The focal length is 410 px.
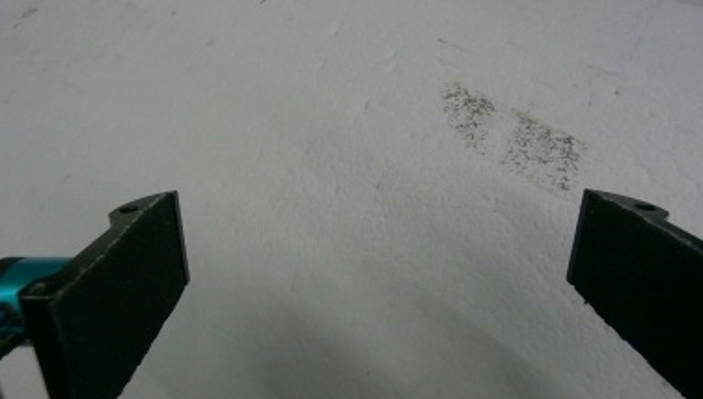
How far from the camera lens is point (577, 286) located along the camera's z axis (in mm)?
106

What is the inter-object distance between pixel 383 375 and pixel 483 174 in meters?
0.07

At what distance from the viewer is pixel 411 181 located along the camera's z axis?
137mm

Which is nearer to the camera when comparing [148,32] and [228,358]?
[228,358]

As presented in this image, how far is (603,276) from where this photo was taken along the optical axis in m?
0.09

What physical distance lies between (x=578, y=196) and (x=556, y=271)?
2.6 centimetres

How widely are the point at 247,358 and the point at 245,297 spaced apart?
0.70 inches

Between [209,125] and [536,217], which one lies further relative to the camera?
[209,125]

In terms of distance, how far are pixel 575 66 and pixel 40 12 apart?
253mm

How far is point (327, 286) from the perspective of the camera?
0.406 feet

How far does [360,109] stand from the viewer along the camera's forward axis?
15.1 cm

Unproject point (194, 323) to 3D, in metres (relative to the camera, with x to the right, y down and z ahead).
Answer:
(-0.048, 0.038, 0.123)

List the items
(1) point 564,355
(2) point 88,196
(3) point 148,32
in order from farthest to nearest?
(3) point 148,32 > (2) point 88,196 > (1) point 564,355

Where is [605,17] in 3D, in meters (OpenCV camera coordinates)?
(0.099, -0.071, 0.160)

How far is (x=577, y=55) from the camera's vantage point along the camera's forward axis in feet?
0.50

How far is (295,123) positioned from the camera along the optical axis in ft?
0.50

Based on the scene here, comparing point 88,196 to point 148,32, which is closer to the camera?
point 88,196

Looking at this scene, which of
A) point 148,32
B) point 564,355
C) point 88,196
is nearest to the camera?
point 564,355

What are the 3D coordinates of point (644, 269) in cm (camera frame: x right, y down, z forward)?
(5.2, 1.2, 7.5)

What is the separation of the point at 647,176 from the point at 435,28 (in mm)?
93

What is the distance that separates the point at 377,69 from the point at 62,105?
13.6 cm

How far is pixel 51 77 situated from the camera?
0.18 m

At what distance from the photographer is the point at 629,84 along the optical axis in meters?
0.14
